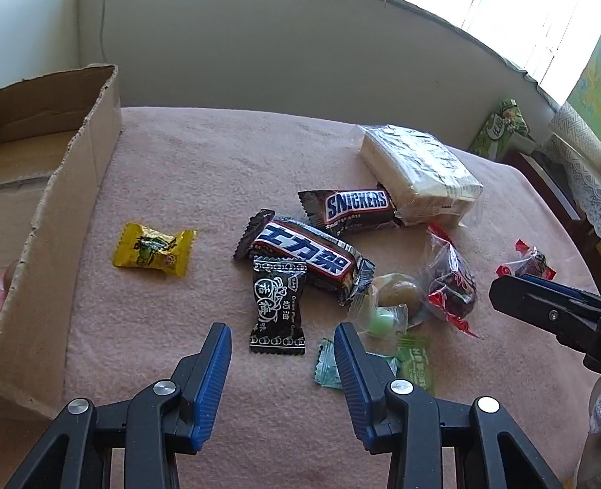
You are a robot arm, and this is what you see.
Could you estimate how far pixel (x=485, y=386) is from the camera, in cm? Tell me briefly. Pixel (x=485, y=386) has a depth from the camera of 15.5 cm.
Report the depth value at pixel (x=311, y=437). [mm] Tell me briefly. The distance from the camera to pixel (x=311, y=437) is 118 mm.
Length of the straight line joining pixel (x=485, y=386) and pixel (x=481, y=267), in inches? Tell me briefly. As the crow flies, pixel (x=485, y=386) to pixel (x=481, y=267) is 4.3 in.
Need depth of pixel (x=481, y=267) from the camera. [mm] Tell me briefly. Looking through the camera, pixel (x=481, y=267) is about 228 mm away.
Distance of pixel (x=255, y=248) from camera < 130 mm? No.
